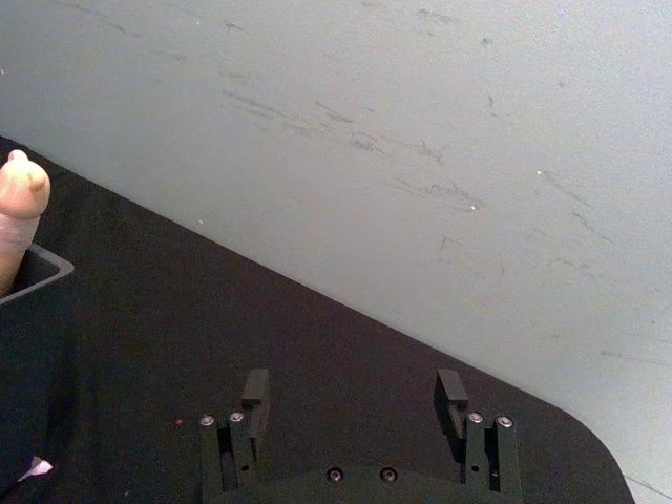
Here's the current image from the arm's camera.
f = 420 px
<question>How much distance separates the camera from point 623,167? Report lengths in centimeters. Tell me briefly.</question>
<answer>Around 34.1 cm.</answer>
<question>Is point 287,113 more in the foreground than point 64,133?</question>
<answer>Yes</answer>
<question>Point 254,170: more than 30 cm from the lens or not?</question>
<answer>Yes</answer>
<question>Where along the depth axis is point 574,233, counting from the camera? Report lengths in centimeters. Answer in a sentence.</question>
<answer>That's 37.0 cm.</answer>
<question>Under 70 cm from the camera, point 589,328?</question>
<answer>Yes</answer>
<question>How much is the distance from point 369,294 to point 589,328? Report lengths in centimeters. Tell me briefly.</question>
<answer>roughly 21.8 cm</answer>
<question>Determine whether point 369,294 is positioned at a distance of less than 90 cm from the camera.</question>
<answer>Yes</answer>
